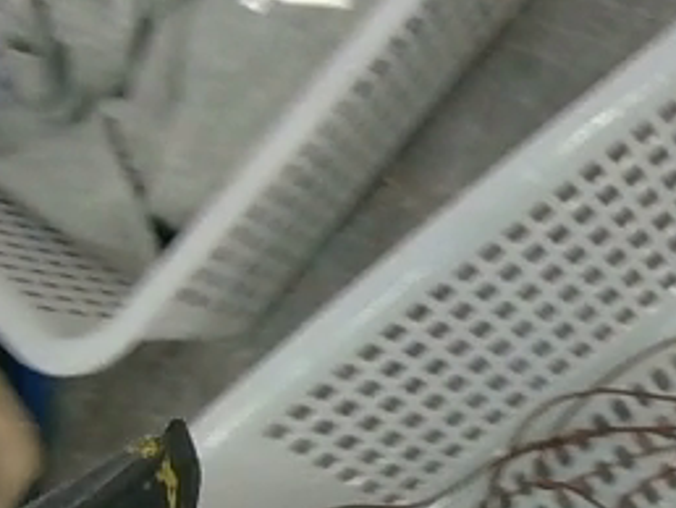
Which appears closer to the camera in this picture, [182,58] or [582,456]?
[582,456]

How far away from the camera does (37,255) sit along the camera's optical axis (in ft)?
1.501

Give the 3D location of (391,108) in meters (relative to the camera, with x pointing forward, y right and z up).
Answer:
(0.419, 0.023, 0.058)

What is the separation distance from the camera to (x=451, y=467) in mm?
393

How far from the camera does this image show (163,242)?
17.77 inches

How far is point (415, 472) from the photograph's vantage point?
1.271 feet

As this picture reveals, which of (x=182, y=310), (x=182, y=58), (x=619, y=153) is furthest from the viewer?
(x=182, y=58)

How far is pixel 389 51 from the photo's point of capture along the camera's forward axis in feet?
1.236

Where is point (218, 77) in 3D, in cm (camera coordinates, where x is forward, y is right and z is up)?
(41.8, -4.5, 6.9)

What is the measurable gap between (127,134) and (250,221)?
0.297 ft

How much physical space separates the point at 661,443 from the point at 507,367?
0.211ft

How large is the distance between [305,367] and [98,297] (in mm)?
138

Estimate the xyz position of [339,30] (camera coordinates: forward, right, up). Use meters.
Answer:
(0.404, 0.002, 0.086)

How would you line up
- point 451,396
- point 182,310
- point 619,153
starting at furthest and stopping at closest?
point 182,310, point 451,396, point 619,153

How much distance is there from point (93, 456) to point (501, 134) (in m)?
0.244

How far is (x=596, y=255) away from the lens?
1.144 feet

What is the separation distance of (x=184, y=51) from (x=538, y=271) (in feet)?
0.602

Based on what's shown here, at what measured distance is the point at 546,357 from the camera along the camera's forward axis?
1.227ft

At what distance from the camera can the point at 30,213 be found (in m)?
0.483

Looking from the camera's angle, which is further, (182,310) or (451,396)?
(182,310)

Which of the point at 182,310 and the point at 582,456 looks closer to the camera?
the point at 582,456

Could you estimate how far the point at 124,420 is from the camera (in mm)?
500

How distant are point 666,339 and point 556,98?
126mm
